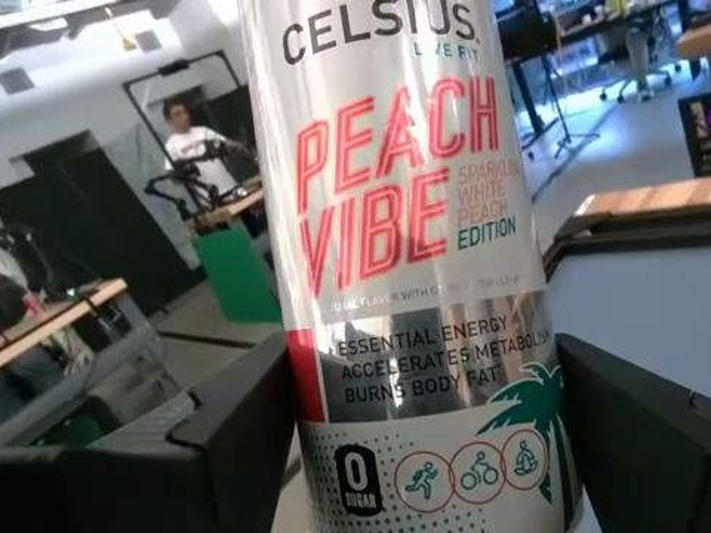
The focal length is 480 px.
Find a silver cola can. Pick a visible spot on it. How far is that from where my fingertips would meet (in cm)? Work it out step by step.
Where the fingertips would meet: pixel (425, 354), depth ≈ 11.0 cm
Silver cola can: pixel (421, 339), depth ≈ 7.9 cm
Ahead = object depth - fingertip depth = 7.9 - 11.0 = -3.1 cm
Right of the fingertips ≈ -0.3 cm
Down from the fingertips ≈ -0.8 cm
Total distance = √(ahead² + right² + down²) = √((-3.1)² + (-0.3)² + (-0.8)²) = 3.2 cm
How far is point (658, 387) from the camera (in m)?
0.075
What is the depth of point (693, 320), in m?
0.481
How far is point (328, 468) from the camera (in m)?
0.085
